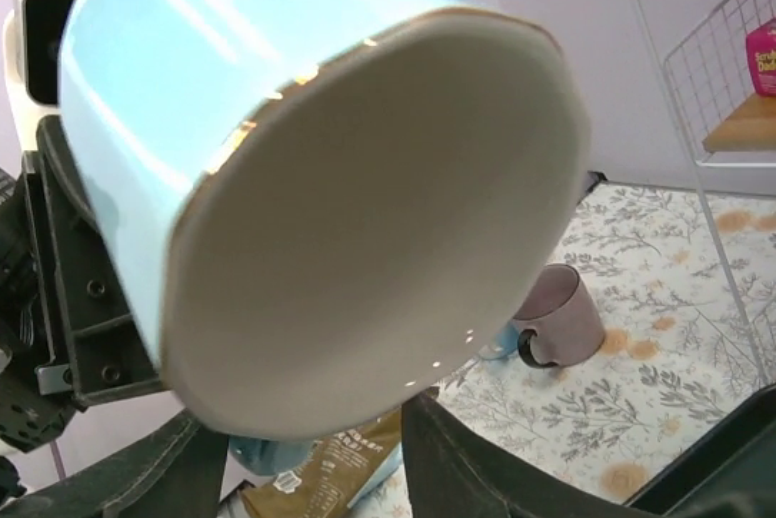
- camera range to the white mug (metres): 0.080
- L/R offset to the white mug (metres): 0.003 right
